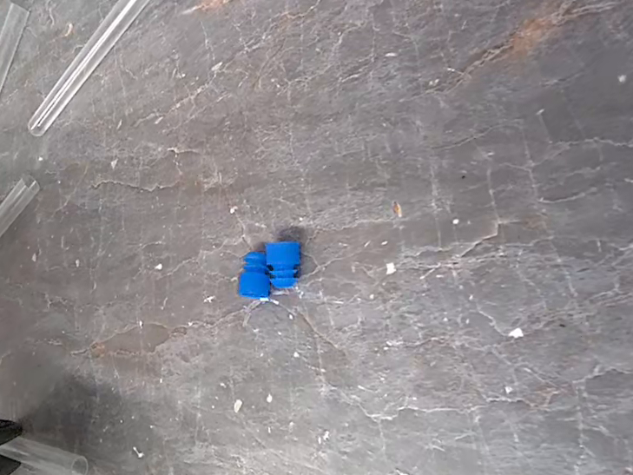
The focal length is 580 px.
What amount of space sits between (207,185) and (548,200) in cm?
16.1

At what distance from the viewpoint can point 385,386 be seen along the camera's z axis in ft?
0.915

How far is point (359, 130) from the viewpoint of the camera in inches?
11.78

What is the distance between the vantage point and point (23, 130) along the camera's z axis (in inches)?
16.11

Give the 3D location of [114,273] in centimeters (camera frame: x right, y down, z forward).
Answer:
(-12.7, 2.1, 35.2)

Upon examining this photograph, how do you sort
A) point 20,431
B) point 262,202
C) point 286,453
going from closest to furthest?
point 286,453 < point 262,202 < point 20,431

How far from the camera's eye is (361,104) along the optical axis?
300 mm

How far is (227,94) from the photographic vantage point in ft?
1.093

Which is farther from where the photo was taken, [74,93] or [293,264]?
[74,93]

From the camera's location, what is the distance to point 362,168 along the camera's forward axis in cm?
29.6

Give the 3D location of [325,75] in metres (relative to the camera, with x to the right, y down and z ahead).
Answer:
(0.001, -0.075, 0.309)

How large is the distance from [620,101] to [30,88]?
360 millimetres

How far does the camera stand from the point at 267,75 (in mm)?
324

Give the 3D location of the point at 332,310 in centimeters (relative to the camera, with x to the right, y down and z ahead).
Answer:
(0.5, 3.2, 29.3)

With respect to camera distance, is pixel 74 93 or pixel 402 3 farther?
pixel 74 93

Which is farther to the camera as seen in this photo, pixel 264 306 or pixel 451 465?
pixel 264 306

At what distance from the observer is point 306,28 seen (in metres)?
0.317

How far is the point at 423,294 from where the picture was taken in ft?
0.912

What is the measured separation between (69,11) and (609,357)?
1.219 ft

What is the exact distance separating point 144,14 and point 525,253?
0.256 metres

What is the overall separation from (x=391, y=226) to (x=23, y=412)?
0.278m

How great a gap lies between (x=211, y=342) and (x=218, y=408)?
1.30 inches

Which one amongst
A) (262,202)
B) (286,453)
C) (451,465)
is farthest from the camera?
(262,202)
